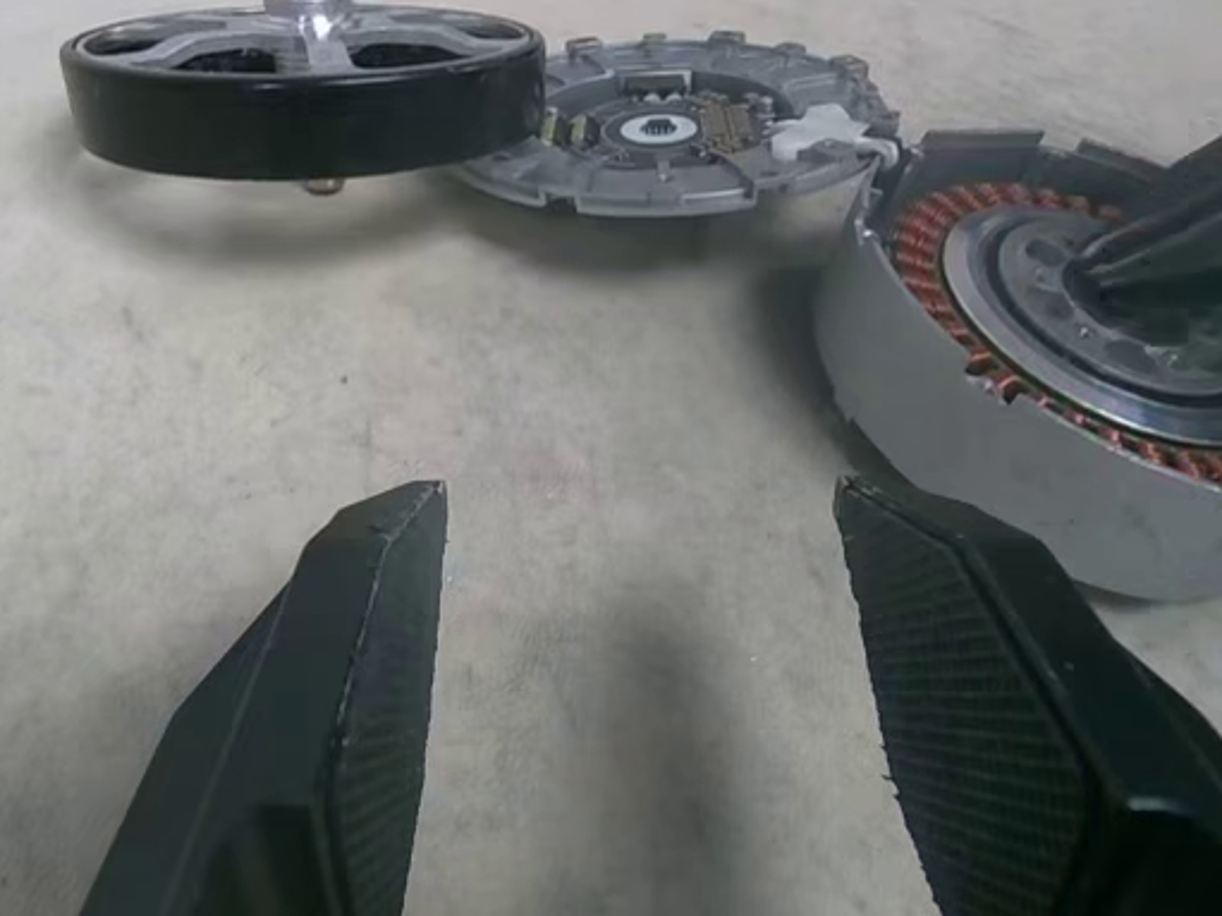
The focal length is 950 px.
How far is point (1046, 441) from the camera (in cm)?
13.1
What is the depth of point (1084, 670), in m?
0.064
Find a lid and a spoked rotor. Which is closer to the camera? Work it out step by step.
Lid: pixel (692, 111), depth ~ 19.4 cm
Spoked rotor: pixel (304, 87), depth ~ 13.9 cm
Comparison: 13.9 < 19.4
Answer: spoked rotor
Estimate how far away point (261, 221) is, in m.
0.178
